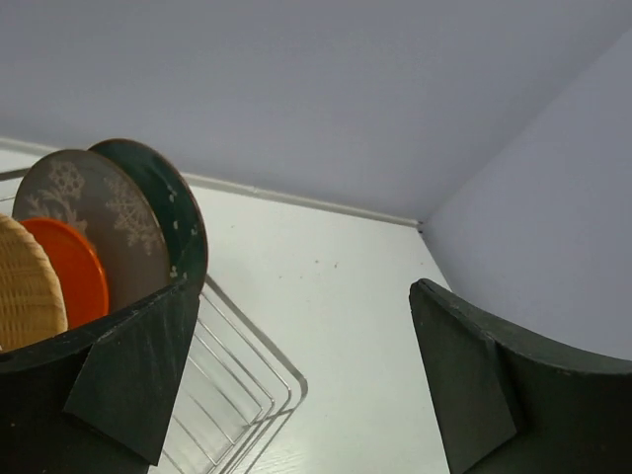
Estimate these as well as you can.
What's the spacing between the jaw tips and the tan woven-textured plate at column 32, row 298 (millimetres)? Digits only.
289
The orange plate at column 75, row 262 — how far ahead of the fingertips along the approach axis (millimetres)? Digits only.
136
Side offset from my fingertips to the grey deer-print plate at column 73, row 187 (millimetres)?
left by 242
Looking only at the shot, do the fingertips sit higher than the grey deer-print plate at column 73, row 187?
no
